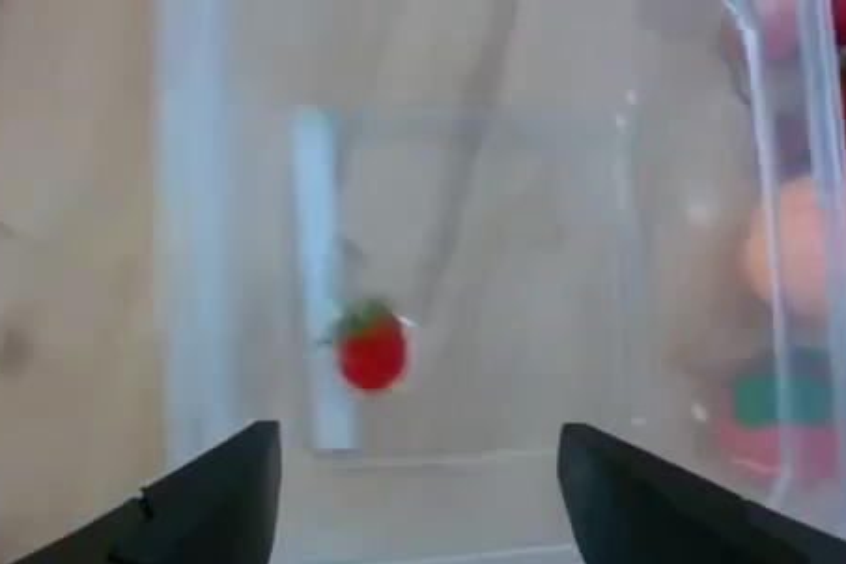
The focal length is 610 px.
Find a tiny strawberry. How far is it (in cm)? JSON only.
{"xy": [370, 352], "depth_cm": 18.5}
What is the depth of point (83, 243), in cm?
19.4
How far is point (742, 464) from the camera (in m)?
0.213
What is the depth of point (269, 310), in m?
0.200
